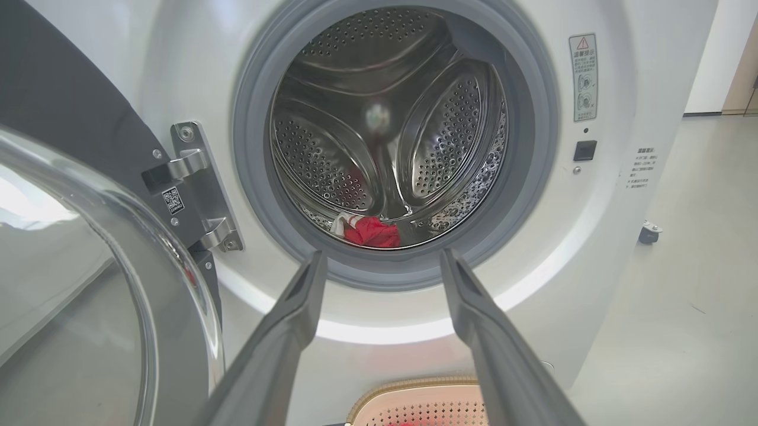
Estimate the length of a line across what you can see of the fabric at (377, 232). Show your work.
Actual size ≈ 7.4 cm
Opposite edges: (344, 232), (398, 232)
Apparent size = 398 − 344 = 54 px
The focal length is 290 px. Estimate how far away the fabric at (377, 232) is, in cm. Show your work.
Distance from the camera = focal length × actual size / apparent size = 290 × 7.4 / 54 = 39.7 cm
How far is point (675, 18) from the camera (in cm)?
22.4
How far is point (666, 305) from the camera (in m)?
0.659
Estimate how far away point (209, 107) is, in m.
0.249
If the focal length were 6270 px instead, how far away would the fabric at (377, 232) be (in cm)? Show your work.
Distance from the camera = focal length × actual size / apparent size = 6270 × 7.4 / 54 = 859.2 cm
